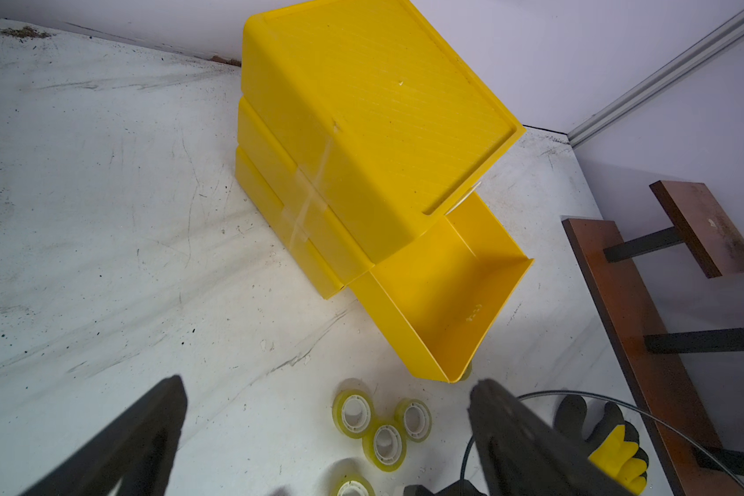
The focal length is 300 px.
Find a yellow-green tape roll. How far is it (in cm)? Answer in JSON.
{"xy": [384, 441], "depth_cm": 35.4}
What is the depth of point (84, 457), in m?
0.06
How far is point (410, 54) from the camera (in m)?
0.28
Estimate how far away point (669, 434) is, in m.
0.48
